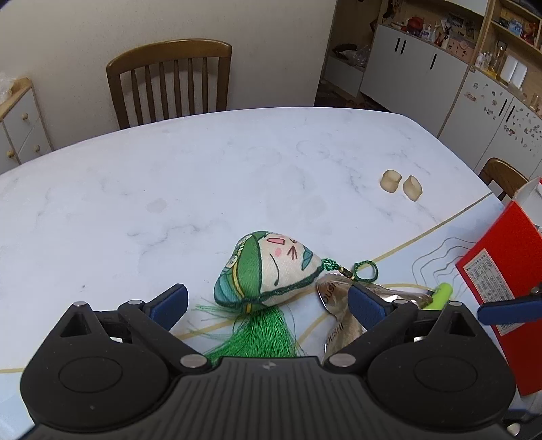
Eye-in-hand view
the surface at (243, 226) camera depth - 23.1 centimetres.
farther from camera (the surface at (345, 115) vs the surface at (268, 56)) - The surface at (268, 56).
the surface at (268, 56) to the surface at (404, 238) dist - 102.4 centimetres.
